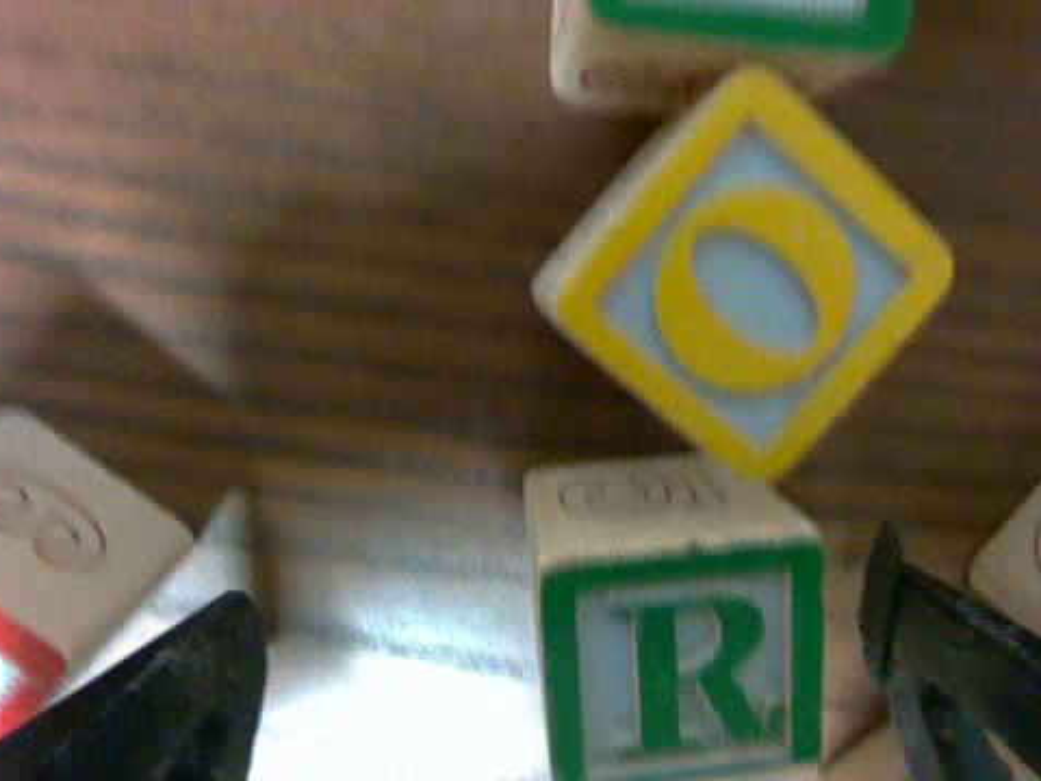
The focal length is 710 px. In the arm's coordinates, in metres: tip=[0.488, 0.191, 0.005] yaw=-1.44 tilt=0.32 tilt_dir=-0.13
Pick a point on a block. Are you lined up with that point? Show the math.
Block: at (675, 549)
Where the gripper would land: (549, 646)
Error right in the image ≈ 0.011 m
Error up in the image ≈ 0.021 m
Image right, in the arm's axes = (cos(yaw), sin(yaw)) = (cos(-1.44), sin(-1.44)) = (0.130, -0.991)
Image up, in the arm's axes = (-sin(yaw), cos(yaw)) = (0.991, 0.130)
Move = error right · image right + error up · image up = 0.011 · (0.130, -0.991) + 0.021 · (0.991, 0.130) = (0.022, -0.008) m
New position = tip + move = (0.488, 0.191) + (0.022, -0.008) = (0.510, 0.183) m
Distance to move = √(0.022² + (-0.008)²) = 0.023 m
Lined up (within 0.02 m)? 0.023 ≥ 0.02, so no
